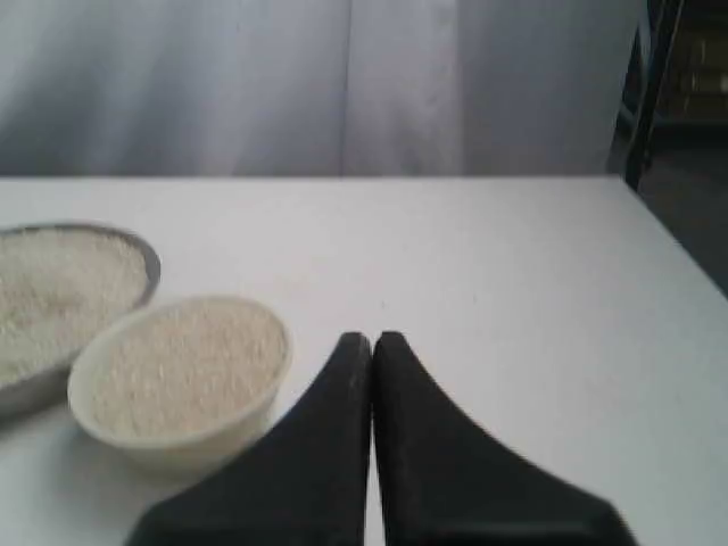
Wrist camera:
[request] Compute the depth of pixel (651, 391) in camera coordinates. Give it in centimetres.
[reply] about 38.5 cm
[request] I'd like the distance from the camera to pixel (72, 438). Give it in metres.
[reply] about 0.355 m
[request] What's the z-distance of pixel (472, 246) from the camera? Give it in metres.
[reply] about 0.555 m
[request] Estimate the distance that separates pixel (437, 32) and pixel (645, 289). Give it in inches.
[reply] about 17.8 in
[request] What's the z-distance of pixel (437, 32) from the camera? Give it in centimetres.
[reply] about 76.4 cm
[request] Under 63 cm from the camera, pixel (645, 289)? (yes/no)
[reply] yes
